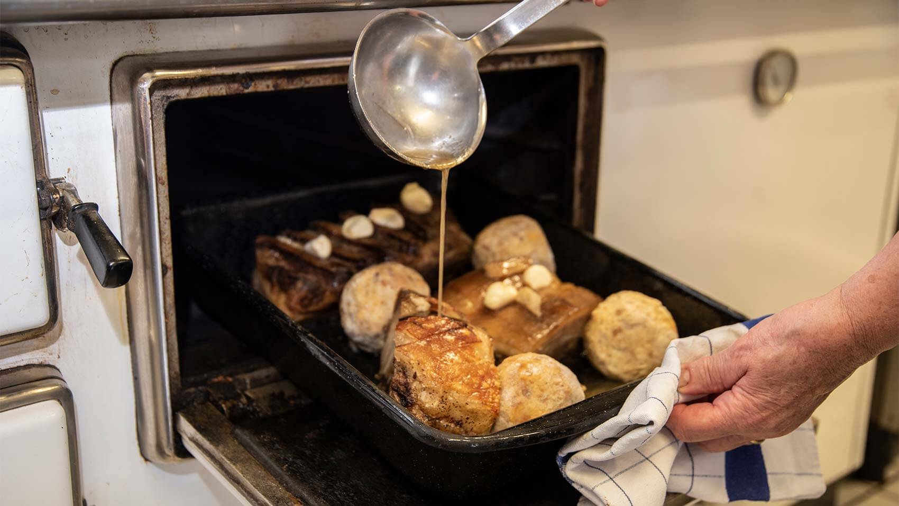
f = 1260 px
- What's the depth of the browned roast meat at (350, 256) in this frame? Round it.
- 101 cm.
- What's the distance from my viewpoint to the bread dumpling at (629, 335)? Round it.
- 91 cm.
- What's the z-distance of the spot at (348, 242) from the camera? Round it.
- 102 cm.
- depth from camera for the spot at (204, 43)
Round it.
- 83 cm.
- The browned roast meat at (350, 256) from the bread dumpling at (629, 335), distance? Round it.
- 24 cm.
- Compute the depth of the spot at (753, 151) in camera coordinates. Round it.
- 117 cm.
